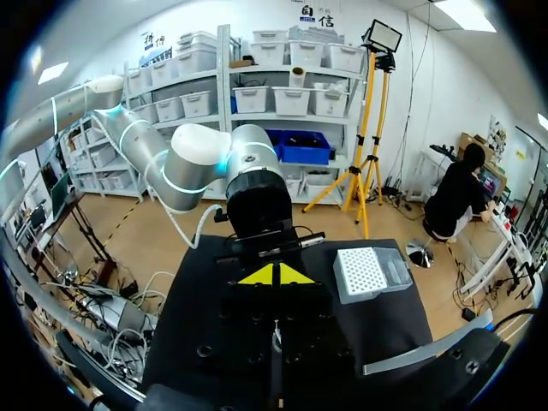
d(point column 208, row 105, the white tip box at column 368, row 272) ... 1.7 meters.
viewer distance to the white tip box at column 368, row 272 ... 0.4 meters.
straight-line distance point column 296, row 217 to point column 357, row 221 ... 0.6 meters.
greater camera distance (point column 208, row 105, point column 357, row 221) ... Point column 357, row 221.
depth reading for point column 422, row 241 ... 1.4 meters.
